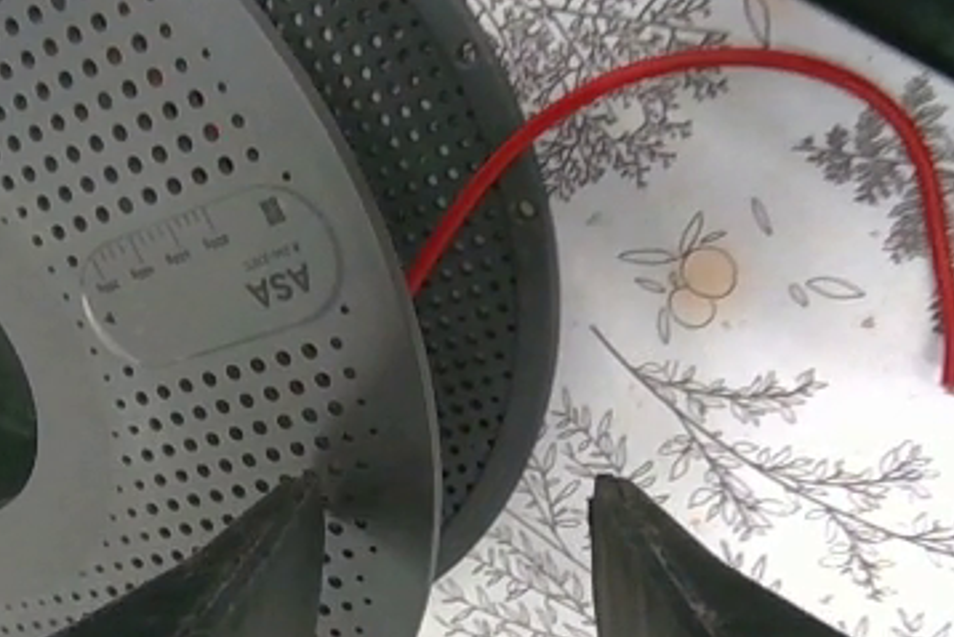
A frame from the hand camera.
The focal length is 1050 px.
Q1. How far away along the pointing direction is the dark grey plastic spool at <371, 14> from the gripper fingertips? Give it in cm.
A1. Around 9.0 centimeters.

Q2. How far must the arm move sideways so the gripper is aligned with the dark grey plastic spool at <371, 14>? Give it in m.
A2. Left 0.016 meters.

